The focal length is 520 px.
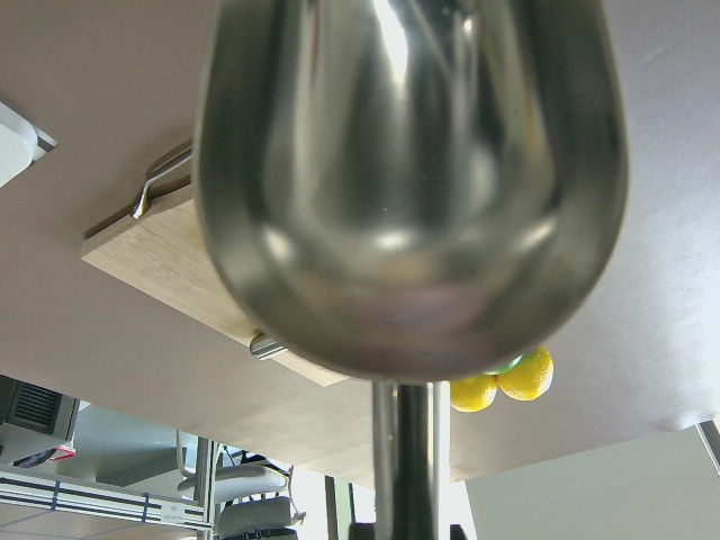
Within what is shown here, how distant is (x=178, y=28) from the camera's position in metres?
0.278

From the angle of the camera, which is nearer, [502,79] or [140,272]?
[502,79]

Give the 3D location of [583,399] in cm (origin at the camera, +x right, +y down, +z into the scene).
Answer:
(34.3, 20.3, 80.3)

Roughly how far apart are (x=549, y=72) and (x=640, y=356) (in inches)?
26.98

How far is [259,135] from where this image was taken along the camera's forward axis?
0.102 m

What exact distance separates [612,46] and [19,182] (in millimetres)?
389

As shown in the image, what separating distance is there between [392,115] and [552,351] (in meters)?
0.616

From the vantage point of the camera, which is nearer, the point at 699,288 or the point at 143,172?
the point at 143,172

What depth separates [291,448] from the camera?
844mm

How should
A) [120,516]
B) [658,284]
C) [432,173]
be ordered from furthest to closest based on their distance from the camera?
[120,516]
[658,284]
[432,173]

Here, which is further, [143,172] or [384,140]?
[143,172]

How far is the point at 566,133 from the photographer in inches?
4.01

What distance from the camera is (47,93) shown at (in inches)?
11.81

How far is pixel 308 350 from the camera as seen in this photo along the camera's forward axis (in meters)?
0.102

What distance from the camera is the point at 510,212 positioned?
97mm

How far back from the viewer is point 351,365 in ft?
0.332

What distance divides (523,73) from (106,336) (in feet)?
1.674

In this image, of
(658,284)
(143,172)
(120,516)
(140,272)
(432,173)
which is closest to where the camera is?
(432,173)

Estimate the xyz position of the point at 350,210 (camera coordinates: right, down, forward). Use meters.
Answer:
(-0.002, -0.011, 0.096)

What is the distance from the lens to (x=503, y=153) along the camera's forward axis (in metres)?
0.098

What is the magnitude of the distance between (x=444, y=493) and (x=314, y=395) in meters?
0.593

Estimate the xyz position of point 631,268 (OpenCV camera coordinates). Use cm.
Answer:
(26.8, 0.0, 51.5)
